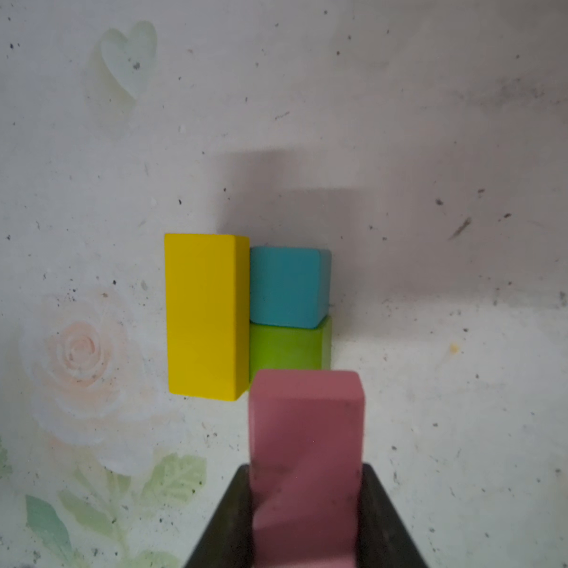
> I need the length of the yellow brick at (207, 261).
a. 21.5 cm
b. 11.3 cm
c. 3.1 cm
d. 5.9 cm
d
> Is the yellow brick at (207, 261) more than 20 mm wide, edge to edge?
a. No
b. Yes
b
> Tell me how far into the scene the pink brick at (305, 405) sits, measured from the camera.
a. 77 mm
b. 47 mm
a
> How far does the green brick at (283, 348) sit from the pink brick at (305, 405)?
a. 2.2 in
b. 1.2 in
a
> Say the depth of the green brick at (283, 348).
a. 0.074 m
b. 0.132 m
b
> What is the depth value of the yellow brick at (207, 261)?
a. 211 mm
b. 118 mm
b
